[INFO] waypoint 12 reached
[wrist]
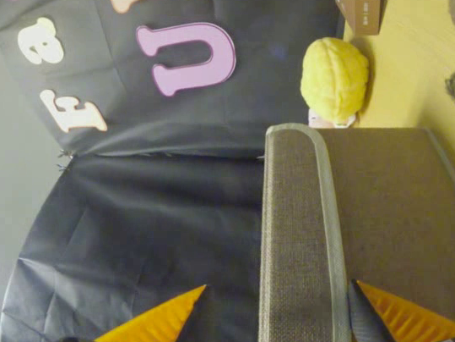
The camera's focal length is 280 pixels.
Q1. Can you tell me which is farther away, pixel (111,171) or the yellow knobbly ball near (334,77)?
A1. I'd go with pixel (111,171).

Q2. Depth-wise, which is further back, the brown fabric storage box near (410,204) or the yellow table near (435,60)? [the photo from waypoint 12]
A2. The yellow table sits farther back.

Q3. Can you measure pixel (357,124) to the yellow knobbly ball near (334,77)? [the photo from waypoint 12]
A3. ~149 mm

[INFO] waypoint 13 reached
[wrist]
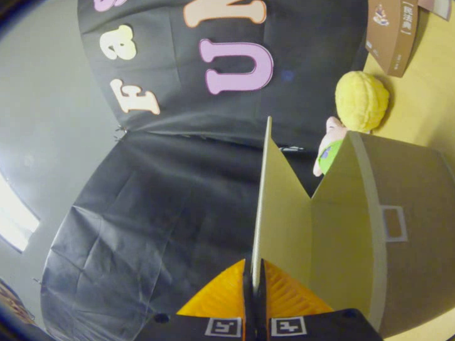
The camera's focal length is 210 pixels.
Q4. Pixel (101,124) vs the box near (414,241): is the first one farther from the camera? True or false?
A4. True

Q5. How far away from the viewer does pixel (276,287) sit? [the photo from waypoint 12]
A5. That's 137 mm.

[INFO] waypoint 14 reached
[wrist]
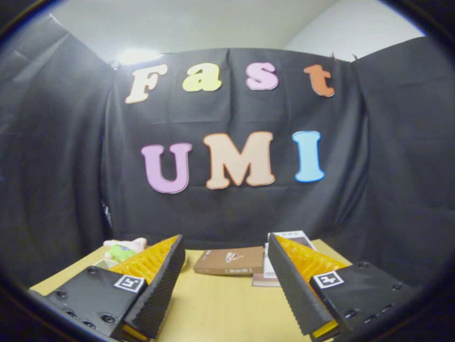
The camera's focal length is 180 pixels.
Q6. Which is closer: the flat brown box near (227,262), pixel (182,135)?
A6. The flat brown box near (227,262) sits closer.

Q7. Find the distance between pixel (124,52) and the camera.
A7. Roughly 1000 mm from the viewpoint.

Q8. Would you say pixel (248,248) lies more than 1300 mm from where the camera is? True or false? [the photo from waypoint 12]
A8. False

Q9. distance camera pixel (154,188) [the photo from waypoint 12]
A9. Its depth is about 1075 mm.

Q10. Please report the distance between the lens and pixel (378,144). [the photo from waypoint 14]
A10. Approximately 756 mm.

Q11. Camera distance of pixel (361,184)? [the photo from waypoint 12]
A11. I'd estimate 187 mm.

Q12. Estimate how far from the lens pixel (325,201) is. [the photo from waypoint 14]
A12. Looks like 855 mm.

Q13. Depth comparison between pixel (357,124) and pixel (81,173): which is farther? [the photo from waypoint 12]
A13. Probably pixel (81,173).

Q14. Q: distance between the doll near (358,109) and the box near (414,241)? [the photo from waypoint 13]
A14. 361 mm

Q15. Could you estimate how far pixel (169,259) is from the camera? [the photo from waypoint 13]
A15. About 701 mm from the camera.

